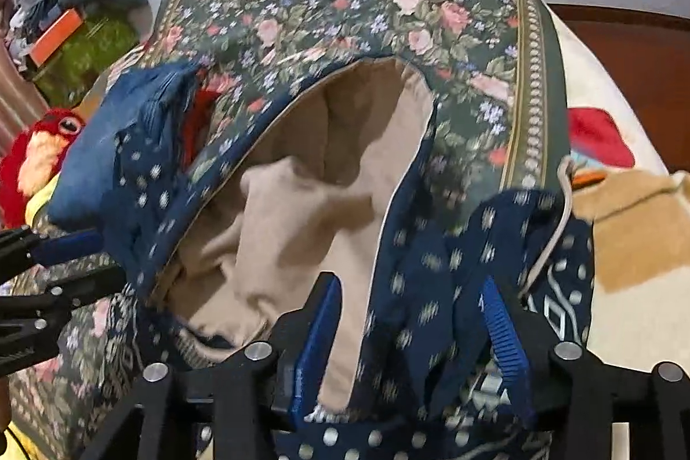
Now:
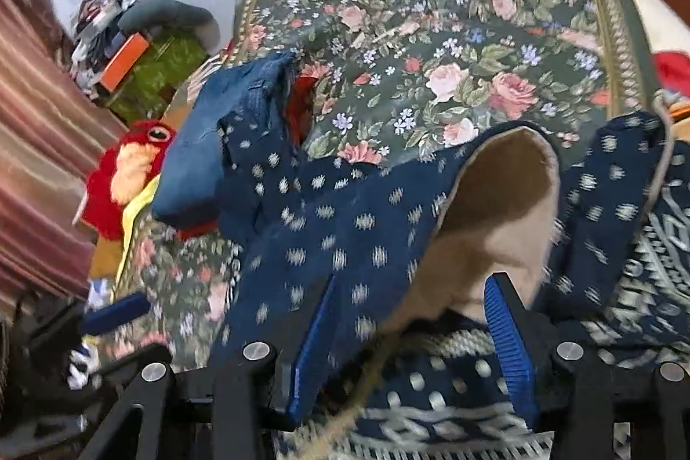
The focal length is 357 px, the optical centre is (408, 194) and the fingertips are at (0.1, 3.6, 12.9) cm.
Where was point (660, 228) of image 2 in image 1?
[539, 311]
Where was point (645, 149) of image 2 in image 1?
[526, 232]
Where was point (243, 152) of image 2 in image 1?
[132, 165]
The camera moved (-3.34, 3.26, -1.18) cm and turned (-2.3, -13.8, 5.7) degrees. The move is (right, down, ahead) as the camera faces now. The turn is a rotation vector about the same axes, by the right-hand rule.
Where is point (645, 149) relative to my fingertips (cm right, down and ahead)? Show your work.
In image 1: (526, 232)
Lens distortion: too large to triangulate
Depth ~ 19.2 cm
Right of the camera ~ 15.2 cm
Down from the camera ~ -2.9 cm
From the fingertips = (right, down, depth) - fingertips = (15.2, -2.9, 19.2) - (0.1, 3.6, 12.9) = (15.1, -6.5, 6.3) cm
Between the fingers? no
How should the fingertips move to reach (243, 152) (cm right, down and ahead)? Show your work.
In image 1: (132, 165)
Lens distortion: too large to triangulate
Depth ~ 31.5 cm
Right of the camera ~ -15.8 cm
Down from the camera ~ -4.0 cm
From the fingertips = (right, down, depth) - fingertips = (-15.8, -4.0, 31.5) - (0.1, 3.6, 12.9) = (-15.9, -7.6, 18.6) cm
Between the fingers? no
